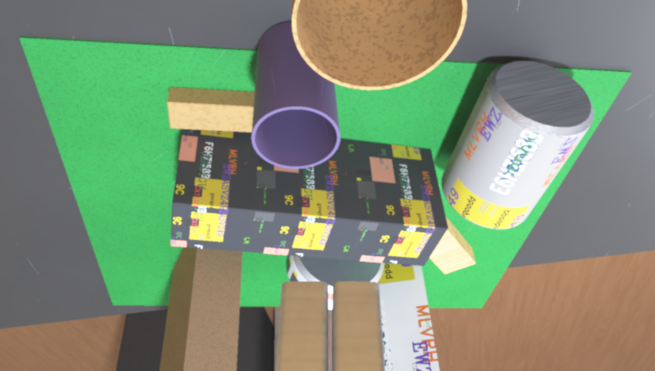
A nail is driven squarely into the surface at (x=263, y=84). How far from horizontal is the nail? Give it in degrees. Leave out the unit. 1
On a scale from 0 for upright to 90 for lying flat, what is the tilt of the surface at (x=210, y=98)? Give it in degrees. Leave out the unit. 0
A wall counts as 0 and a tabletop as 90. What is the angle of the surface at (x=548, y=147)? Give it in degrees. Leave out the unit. 88
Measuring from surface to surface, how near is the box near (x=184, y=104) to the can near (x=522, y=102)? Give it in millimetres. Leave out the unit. 148
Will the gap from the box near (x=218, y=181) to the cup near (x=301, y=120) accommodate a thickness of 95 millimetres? no
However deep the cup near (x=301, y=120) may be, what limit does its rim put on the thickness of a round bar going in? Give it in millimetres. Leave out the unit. 49
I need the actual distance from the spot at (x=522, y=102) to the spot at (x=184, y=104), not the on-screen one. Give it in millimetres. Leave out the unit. 230
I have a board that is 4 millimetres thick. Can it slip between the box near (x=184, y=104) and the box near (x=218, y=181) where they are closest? yes
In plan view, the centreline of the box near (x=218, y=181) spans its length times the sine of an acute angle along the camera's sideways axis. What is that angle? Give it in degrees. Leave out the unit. 75
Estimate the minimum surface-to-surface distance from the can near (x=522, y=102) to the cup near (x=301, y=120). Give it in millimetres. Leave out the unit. 102
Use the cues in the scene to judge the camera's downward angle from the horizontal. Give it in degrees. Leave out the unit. 40
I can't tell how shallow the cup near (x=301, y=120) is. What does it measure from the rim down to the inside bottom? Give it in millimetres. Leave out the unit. 77
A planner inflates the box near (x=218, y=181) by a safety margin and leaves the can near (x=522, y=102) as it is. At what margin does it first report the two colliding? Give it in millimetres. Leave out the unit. 5
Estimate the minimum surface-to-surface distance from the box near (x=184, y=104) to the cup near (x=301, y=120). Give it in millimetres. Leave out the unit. 17
